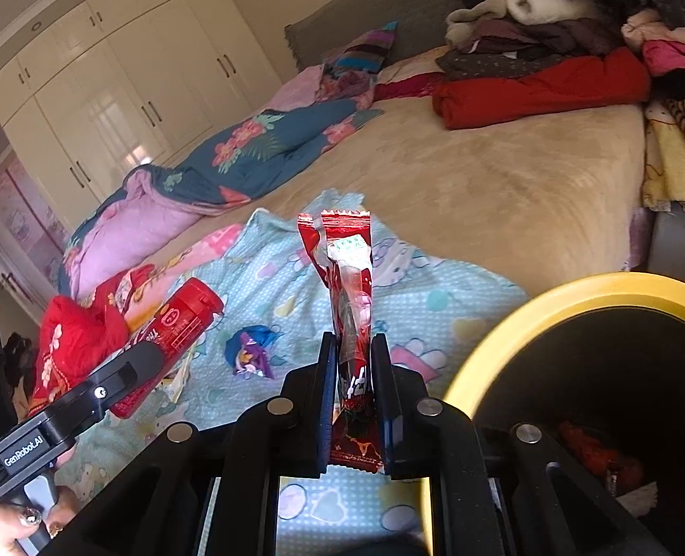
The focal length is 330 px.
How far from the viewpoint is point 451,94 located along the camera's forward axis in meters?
0.619

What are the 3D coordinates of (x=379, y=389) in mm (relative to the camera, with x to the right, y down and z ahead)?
(10, 32, 89)

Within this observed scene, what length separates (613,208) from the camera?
35.2 centimetres

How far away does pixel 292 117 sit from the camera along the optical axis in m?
0.947

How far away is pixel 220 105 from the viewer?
2486 millimetres

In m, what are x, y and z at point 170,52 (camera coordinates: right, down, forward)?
(-1.526, -1.931, 2.029)

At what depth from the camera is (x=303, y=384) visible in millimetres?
93

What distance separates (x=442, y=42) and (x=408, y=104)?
1.614ft

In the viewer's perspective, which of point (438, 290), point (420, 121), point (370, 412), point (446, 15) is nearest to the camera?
point (370, 412)

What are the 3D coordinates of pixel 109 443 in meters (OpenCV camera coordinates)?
(-0.385, 0.277, 0.381)

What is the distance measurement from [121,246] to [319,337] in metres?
1.121

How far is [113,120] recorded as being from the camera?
1972 mm

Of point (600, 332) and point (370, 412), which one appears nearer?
point (370, 412)

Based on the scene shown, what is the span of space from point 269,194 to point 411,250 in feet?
2.198

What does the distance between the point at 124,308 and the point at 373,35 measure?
1.543 metres

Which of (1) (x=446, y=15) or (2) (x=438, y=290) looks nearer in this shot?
(2) (x=438, y=290)

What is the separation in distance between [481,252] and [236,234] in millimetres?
533

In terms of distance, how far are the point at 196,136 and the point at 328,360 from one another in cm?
298.1

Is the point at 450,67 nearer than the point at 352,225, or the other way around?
the point at 352,225

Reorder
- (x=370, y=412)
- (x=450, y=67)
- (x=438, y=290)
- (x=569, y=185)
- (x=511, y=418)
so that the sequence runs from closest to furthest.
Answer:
(x=370, y=412) → (x=511, y=418) → (x=438, y=290) → (x=569, y=185) → (x=450, y=67)

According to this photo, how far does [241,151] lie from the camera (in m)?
0.943

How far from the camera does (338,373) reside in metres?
0.113

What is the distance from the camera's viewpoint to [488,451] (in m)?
0.064
